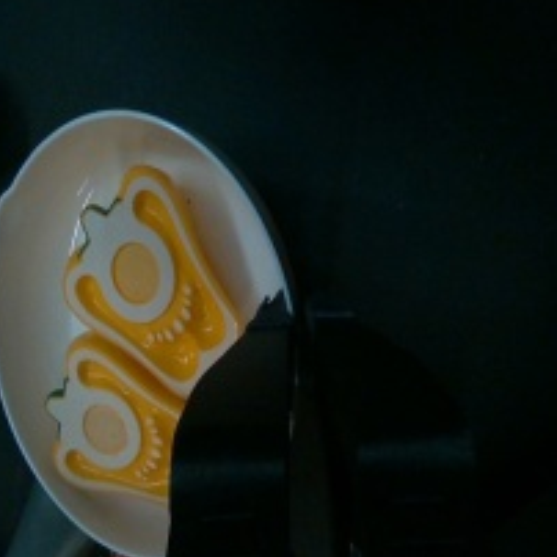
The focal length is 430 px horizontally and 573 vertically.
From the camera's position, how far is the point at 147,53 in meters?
0.184

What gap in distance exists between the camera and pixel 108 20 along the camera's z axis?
186mm

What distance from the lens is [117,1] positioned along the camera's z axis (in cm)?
18.4

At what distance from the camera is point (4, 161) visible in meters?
0.195

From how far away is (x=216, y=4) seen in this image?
0.179 meters

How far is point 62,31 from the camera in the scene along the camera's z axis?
189 millimetres

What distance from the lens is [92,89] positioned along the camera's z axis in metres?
0.188

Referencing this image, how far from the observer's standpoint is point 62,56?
190 mm
